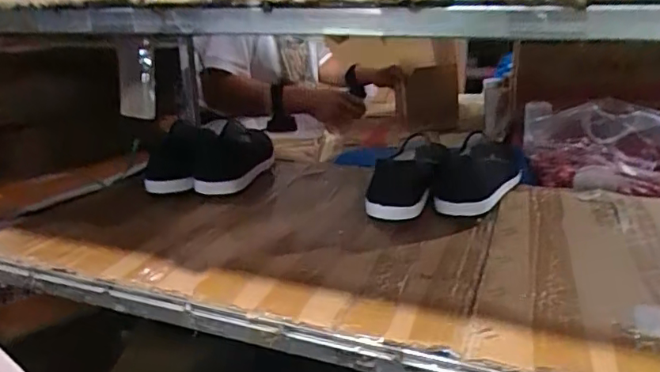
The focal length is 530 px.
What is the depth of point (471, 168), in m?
0.74
